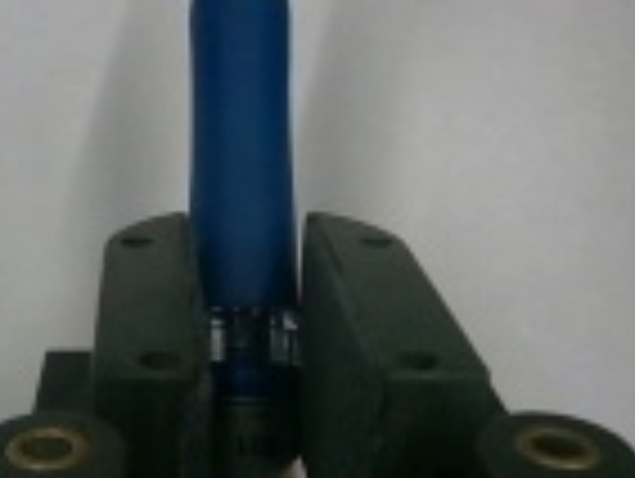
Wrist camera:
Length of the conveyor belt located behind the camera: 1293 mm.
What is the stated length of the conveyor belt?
1293 mm

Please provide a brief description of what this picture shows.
The picture shows a blue, roughly cylindrical object standing upright between two dark gripper jaws against a plain, pale background.

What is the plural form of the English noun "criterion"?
Criteria

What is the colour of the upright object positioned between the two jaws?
Blue

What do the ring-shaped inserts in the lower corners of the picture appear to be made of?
Metal, possibly brass

What's the distance from my viewpoint to pixel (92,65)? Tell me briefly.
14.9cm or so.

